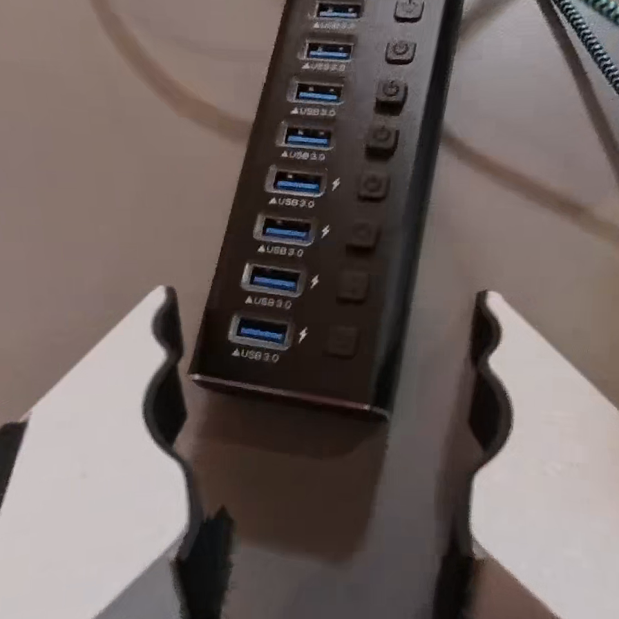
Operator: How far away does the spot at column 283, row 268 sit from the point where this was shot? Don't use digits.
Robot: one hundred forty millimetres
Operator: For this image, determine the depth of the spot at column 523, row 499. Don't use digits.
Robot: seventy-four millimetres
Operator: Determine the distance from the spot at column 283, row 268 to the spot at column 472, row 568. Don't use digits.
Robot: eighty-seven millimetres
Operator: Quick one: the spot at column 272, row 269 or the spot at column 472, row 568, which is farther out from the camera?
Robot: the spot at column 272, row 269
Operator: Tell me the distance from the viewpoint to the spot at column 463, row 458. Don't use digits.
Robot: one hundred thirty-nine millimetres
